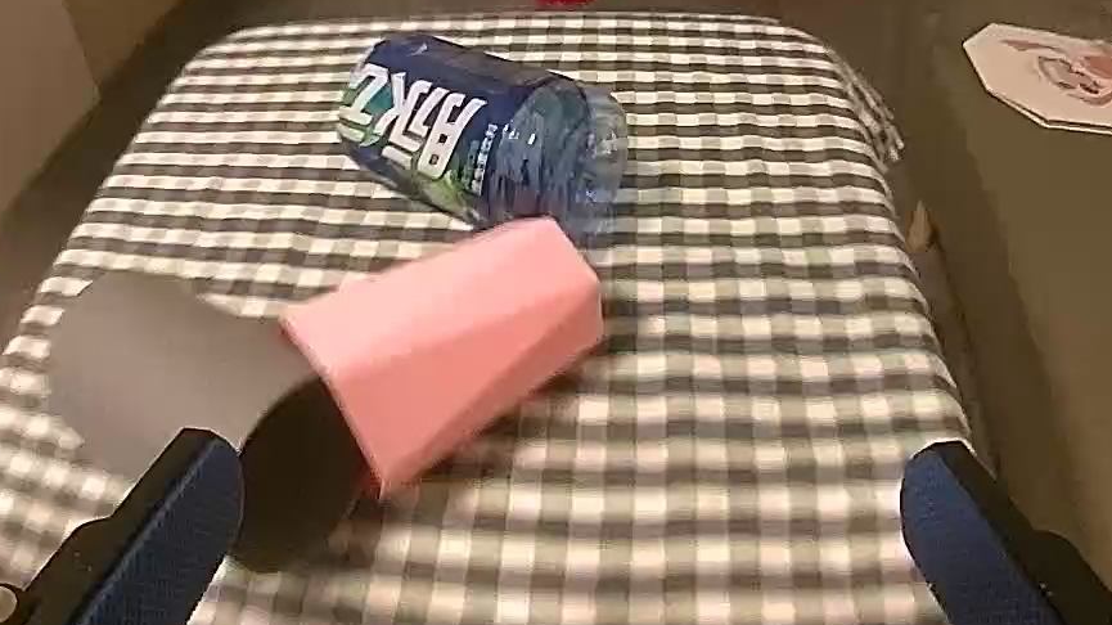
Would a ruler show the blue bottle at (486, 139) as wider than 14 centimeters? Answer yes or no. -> no
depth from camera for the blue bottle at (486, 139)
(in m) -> 0.296
